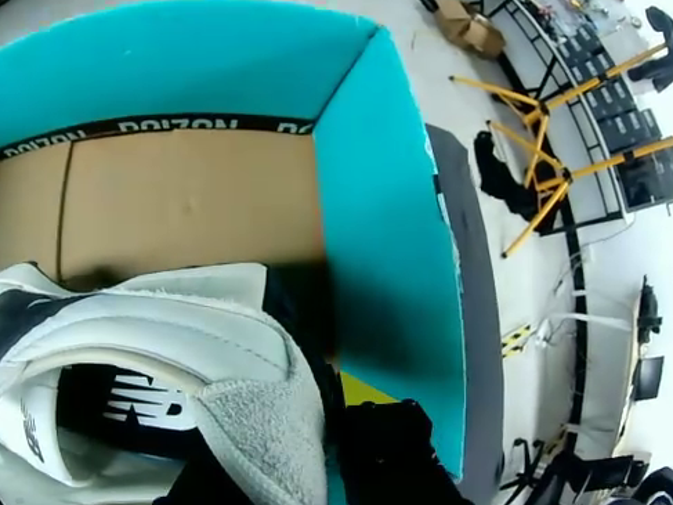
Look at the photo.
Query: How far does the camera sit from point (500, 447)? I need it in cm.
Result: 34.2
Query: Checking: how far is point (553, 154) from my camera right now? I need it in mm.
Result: 1912
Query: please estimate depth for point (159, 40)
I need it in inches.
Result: 4.8
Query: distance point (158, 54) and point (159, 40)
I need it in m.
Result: 0.013
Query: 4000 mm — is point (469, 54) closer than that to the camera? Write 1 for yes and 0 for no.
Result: 1
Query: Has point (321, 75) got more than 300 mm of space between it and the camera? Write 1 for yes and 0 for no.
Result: 0
